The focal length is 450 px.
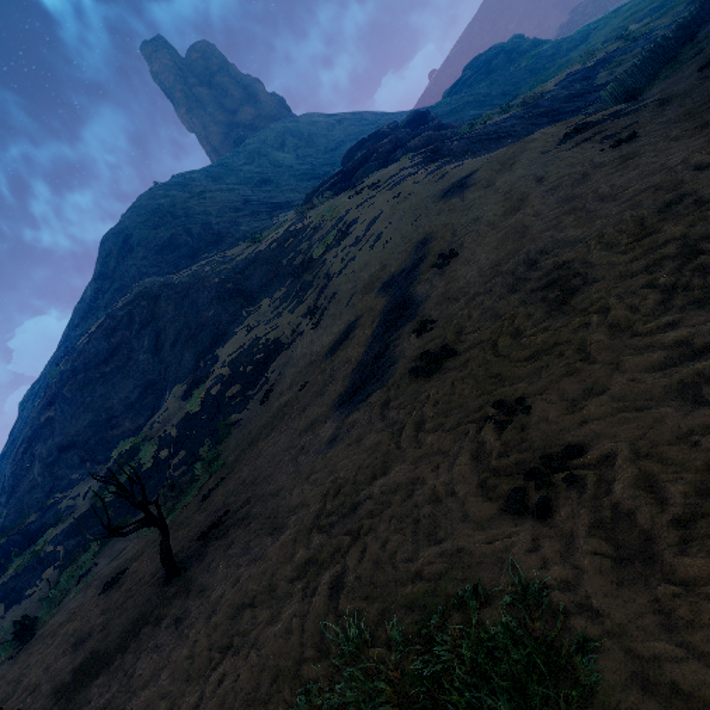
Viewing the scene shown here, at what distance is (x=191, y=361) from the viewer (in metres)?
21.5

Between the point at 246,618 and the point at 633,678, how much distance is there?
311 centimetres

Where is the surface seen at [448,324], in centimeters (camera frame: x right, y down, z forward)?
(136, -46, 682)

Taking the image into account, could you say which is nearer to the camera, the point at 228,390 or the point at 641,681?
the point at 641,681

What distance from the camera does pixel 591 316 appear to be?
4019mm

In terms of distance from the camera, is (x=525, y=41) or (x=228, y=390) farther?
(x=525, y=41)

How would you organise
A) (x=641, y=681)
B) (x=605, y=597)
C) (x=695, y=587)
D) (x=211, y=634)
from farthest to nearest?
1. (x=211, y=634)
2. (x=605, y=597)
3. (x=695, y=587)
4. (x=641, y=681)

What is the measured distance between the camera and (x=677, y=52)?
67.0ft

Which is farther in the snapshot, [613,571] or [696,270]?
[696,270]

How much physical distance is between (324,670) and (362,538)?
1033 millimetres

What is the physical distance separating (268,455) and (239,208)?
35.2 metres

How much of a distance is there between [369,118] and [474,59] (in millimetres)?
18422

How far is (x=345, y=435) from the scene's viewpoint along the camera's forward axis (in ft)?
20.5

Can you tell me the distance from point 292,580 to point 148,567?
19.7ft

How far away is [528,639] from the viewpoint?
191 cm

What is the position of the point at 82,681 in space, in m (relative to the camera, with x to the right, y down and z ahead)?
(-3.46, 4.12, 5.45)

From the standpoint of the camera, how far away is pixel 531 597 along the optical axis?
202cm

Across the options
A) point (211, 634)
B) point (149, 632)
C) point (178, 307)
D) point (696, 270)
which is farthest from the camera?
point (178, 307)

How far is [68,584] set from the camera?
13832 millimetres

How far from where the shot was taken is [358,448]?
5.47 m

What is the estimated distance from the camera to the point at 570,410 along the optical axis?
3.10 meters

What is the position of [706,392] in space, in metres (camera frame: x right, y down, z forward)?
(1.76, 0.18, 2.43)

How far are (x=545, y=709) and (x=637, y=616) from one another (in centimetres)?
51
